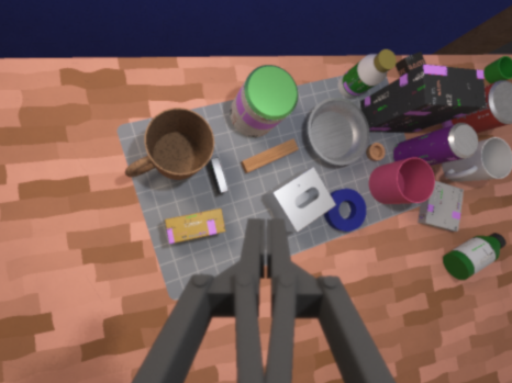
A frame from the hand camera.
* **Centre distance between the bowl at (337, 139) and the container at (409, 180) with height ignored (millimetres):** 136
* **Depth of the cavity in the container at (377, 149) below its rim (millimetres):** 10
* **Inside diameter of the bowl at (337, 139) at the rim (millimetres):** 102
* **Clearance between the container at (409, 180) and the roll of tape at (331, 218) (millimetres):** 29
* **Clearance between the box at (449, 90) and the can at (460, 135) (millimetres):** 16
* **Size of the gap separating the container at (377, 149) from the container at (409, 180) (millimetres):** 10
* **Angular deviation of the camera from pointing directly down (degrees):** 15
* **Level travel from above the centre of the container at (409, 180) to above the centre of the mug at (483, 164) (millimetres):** 163
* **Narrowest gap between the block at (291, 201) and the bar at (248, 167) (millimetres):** 33
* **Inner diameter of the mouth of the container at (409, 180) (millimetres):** 69
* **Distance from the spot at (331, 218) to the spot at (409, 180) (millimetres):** 167
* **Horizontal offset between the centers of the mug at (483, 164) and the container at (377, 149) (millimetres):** 183
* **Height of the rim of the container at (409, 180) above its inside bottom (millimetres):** 70
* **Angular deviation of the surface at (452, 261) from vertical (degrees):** 1
